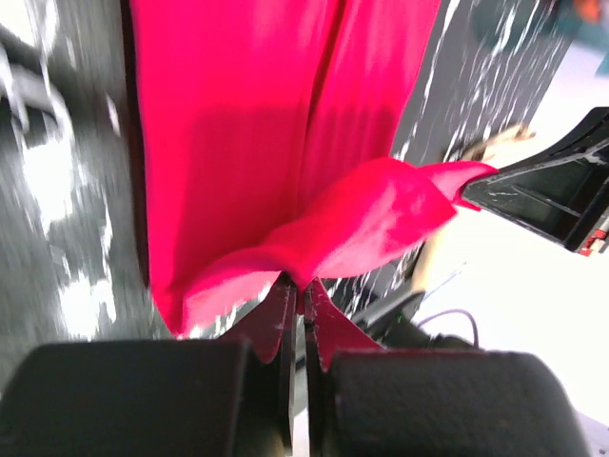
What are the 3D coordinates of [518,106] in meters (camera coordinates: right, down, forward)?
(0.297, -0.176, 0.513)

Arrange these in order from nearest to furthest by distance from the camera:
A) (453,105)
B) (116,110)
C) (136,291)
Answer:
1. (116,110)
2. (136,291)
3. (453,105)

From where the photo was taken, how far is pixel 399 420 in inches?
1.16

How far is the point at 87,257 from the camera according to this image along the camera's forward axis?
0.181 meters

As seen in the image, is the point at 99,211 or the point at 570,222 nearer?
the point at 99,211

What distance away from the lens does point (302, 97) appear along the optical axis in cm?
21.5

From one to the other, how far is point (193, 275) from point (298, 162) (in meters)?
0.097

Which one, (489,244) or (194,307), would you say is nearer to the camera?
(194,307)

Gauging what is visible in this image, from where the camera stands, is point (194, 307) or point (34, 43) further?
point (194, 307)

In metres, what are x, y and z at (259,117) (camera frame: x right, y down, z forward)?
(-0.025, -0.062, 0.202)

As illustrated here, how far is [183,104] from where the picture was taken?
169 millimetres

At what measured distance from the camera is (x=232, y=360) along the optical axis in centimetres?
3.3

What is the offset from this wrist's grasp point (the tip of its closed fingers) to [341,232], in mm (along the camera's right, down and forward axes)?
(17, -19, 7)

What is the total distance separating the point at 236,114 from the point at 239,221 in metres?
0.068

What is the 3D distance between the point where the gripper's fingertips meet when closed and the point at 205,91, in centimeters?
9.9

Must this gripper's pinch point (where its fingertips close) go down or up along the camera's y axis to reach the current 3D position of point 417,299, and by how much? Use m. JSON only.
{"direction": "down", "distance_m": 0.098}

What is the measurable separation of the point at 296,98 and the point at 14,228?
150mm

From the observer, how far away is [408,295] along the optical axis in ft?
1.981

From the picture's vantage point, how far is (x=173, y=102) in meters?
0.165

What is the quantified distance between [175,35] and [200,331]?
20.1 cm

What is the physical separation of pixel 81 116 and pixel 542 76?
1.954 ft

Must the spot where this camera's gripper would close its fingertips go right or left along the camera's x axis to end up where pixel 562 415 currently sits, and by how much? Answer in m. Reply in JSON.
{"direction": "right", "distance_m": 0.023}

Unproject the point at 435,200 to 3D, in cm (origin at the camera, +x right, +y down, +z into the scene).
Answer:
(6.9, -1.7, 19.8)

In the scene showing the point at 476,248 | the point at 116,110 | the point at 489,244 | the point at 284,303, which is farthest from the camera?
the point at 489,244

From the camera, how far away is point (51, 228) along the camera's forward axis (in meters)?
0.163

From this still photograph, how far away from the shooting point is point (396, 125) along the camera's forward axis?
304mm

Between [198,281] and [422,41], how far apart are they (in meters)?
0.232
